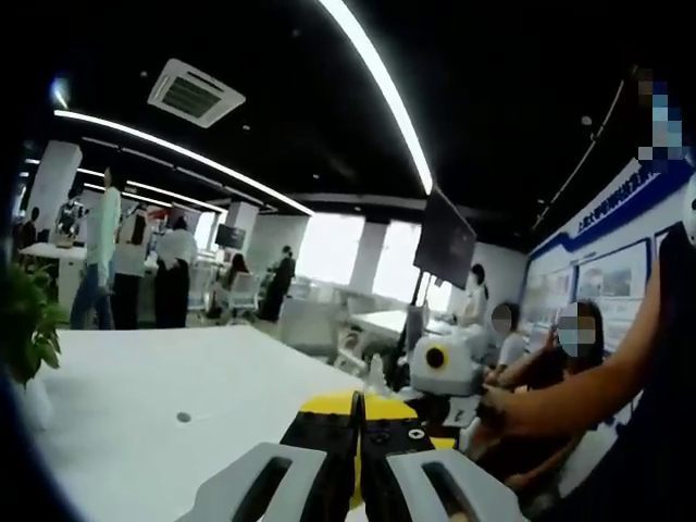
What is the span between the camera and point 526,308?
2.950m

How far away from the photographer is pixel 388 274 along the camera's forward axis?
15.244 ft

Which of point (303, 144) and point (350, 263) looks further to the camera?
point (350, 263)

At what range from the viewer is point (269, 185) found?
4.093m

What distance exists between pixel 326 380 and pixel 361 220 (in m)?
4.560

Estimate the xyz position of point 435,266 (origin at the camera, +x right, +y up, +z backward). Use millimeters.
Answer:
(325, 62, -943)

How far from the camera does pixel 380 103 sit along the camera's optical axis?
5.526ft

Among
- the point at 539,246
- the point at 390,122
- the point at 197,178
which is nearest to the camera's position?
the point at 390,122

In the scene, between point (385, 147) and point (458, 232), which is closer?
point (458, 232)

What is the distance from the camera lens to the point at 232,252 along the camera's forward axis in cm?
319.8

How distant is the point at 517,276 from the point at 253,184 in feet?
16.938

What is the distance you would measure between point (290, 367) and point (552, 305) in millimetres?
2782

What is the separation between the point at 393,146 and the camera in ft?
7.862

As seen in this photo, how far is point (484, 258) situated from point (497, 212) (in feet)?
3.091

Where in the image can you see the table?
[162,382]

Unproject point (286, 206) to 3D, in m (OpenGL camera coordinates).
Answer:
(-1.704, 1.769, -5.005)

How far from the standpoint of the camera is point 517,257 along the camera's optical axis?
353.6cm

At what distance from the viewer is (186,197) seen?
4822 mm
